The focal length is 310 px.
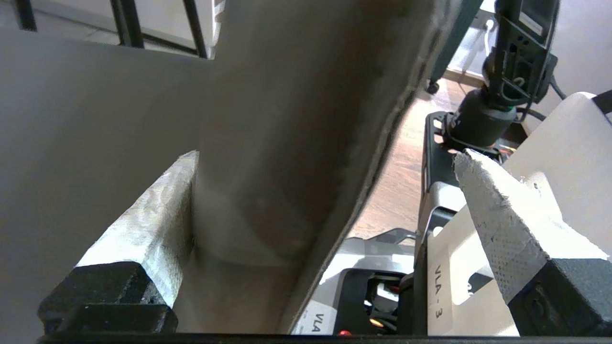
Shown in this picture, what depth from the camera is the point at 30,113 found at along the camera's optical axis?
11.71 inches

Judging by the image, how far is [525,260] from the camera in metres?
0.11

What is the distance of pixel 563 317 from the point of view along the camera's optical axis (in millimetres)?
91

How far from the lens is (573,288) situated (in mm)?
88

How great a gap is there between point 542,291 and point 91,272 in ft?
0.48

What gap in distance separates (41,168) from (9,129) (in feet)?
0.19

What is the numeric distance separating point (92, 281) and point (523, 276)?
143 millimetres

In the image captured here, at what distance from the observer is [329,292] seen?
23.90 inches

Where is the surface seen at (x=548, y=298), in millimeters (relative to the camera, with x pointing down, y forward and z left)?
(39, 97, -78)

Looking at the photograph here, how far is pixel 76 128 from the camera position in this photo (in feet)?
0.99

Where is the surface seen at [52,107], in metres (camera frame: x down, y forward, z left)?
(-0.069, 0.309, 0.256)

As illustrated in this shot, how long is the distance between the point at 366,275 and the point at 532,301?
56.2 centimetres

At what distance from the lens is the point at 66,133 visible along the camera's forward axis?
0.29 m

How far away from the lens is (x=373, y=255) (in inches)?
27.02

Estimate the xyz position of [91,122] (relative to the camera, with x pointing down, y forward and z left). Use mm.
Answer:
(-55, 311, 218)

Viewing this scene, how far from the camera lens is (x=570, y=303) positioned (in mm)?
89
